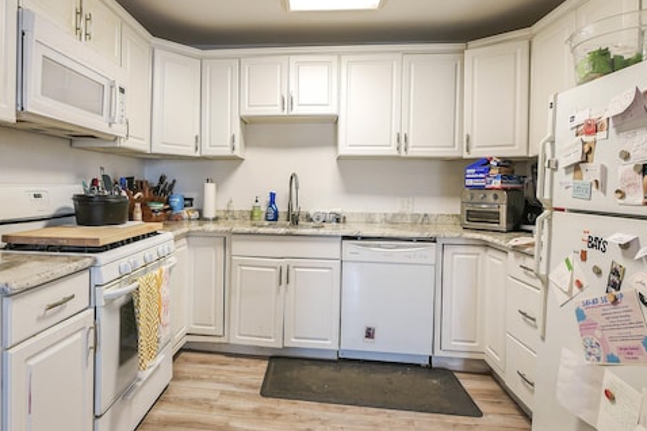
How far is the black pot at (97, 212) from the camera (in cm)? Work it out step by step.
Edge pixels: (74, 209), (129, 209)
Actual size ~ 29.0 cm
Apparent size = 129 - 74 = 55 px
Focal length ~ 350 px
Depth = focal length * actual size / apparent size = 350 * 29.0 / 55 = 184.5 cm
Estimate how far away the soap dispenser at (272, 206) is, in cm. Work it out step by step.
Edge pixels: (273, 191), (271, 221)
Actual size ~ 25.7 cm
Apparent size = sqrt((273 - 271)**2 + (221 - 191)**2) = 30 px
Depth = focal length * actual size / apparent size = 350 * 25.7 / 30 = 299.8 cm
